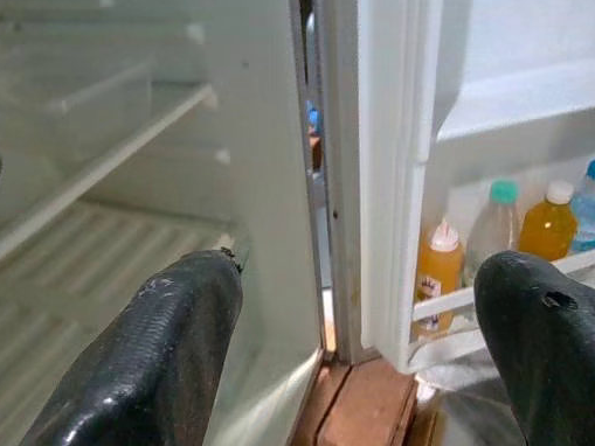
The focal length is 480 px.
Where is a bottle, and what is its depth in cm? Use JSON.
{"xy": [551, 225], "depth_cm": 59.0}
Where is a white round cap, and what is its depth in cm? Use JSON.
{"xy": [559, 190], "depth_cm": 57.1}
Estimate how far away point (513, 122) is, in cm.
44.4
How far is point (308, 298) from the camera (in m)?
0.63
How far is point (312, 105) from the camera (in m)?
0.46
